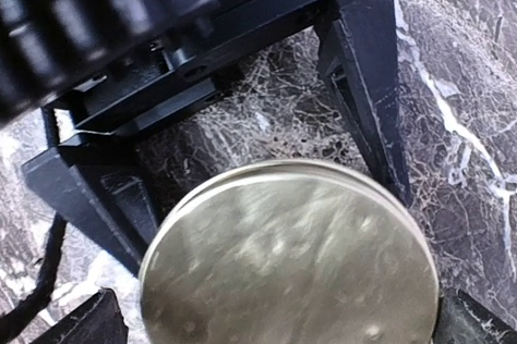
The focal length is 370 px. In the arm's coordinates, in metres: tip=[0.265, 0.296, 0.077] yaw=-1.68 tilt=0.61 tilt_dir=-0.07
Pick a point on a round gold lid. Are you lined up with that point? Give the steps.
Round gold lid: pixel (289, 272)
Where the gripper would land if lowered straight down: (279, 315)
Error right in the picture: about 0.003 m
Error up in the picture: about 0.013 m
Picture right, in the arm's axes = (cos(yaw), sin(yaw)) = (cos(-1.68), sin(-1.68)) = (-0.109, -0.994)
Picture up, in the arm's axes = (-sin(yaw), cos(yaw)) = (0.994, -0.109)
Move = error right * picture right + error up * picture up = 0.003 * (-0.109, -0.994) + 0.013 * (0.994, -0.109) = (0.013, -0.004) m
New position = tip + move = (0.265, 0.296) + (0.013, -0.004) = (0.278, 0.292) m
Length of the move = sqrt(0.013^2 + (-0.004)^2) = 0.014 m
Lined up (within 0.02 m)? 0.014 < 0.02, so yes
